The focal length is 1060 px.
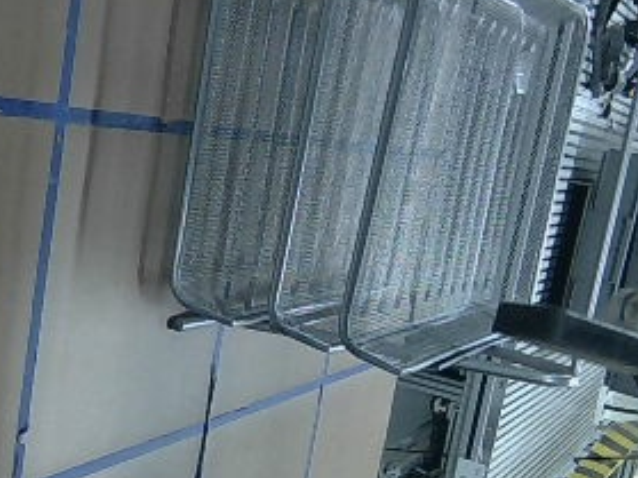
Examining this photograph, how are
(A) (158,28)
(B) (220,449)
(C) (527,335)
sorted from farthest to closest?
(B) (220,449), (A) (158,28), (C) (527,335)

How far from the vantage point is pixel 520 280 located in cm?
97.1

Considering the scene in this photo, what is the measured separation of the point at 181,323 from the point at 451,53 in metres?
0.269

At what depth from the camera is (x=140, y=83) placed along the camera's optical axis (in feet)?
2.237

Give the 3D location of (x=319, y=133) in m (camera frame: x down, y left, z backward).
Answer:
(-0.069, 0.001, -0.721)

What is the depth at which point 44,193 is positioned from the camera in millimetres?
615

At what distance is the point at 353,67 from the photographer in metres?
0.717

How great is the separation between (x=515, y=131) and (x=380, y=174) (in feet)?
1.037

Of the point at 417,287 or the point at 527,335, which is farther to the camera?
the point at 417,287

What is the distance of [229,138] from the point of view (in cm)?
75.8

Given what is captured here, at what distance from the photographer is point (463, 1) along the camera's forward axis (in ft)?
2.418

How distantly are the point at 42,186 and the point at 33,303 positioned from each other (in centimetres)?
7.1

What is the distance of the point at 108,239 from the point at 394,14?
0.238 m

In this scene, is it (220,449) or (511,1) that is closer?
(511,1)

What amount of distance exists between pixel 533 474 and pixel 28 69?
1.867 meters

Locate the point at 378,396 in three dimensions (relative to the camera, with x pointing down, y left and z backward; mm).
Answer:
(184, -69, -1238)

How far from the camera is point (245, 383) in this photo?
91.2cm

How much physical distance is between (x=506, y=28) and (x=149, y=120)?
0.302 meters

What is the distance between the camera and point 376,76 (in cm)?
73.2

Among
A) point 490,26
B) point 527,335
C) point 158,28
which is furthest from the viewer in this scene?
point 490,26

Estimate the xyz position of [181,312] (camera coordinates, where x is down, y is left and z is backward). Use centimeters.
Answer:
(5.5, 10.3, -79.0)

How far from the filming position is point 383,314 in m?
0.724
